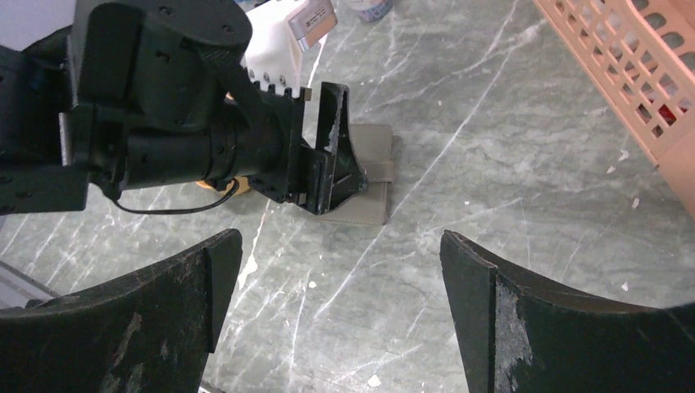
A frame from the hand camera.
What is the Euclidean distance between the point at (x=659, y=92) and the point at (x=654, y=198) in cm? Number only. 8.6
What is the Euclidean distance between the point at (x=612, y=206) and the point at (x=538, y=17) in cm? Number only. 19.7
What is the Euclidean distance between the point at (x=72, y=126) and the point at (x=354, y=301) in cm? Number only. 25.9
